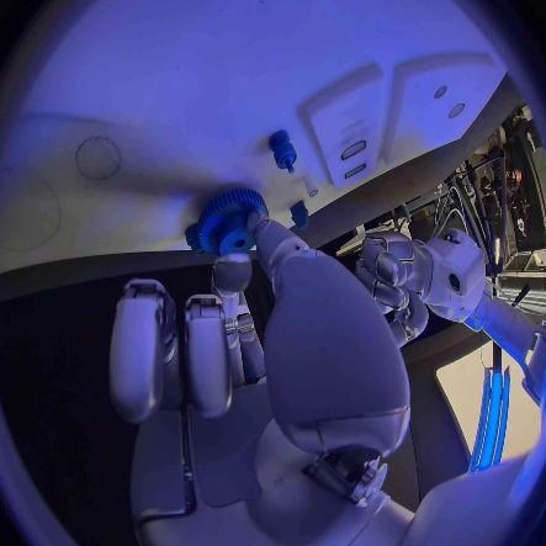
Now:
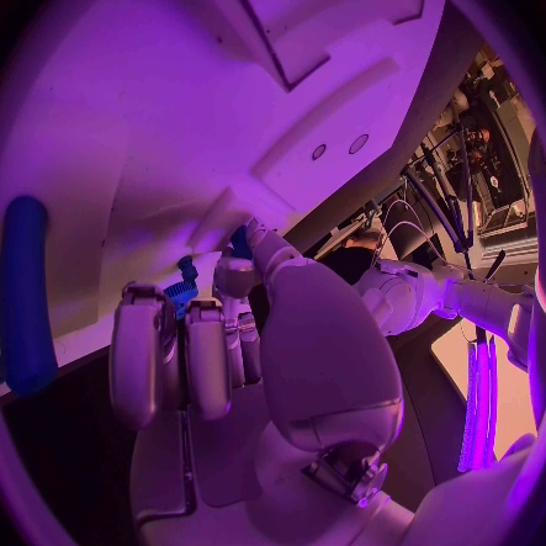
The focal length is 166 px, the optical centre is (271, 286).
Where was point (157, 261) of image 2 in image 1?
[260, 103]
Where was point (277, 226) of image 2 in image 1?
[368, 162]
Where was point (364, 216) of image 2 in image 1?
[392, 222]
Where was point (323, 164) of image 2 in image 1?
[432, 111]
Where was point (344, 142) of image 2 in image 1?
[452, 99]
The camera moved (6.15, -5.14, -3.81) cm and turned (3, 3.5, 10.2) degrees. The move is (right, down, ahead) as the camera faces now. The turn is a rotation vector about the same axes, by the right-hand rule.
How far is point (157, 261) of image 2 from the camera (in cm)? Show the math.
In image 1: (260, 103)
Lens distortion: too large to triangulate
Depth by eye: about 10.3 cm
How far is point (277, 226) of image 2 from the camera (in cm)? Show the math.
In image 1: (368, 162)
Lens distortion: too large to triangulate
Depth by eye: about 17.7 cm
